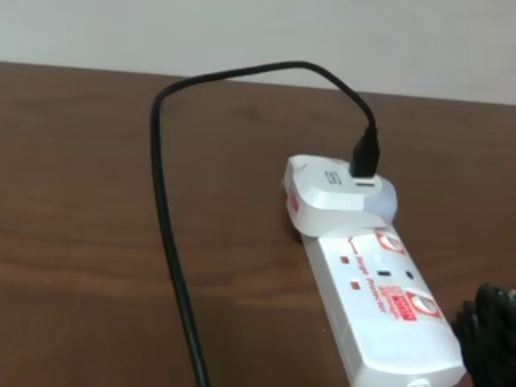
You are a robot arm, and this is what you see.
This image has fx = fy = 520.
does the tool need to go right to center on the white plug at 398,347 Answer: Yep.
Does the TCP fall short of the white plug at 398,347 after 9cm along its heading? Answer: Yep.
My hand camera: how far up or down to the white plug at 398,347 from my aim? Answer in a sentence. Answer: In the gripper's own frame, the white plug at 398,347's up/down displacement from the approach line is 13.2cm down.
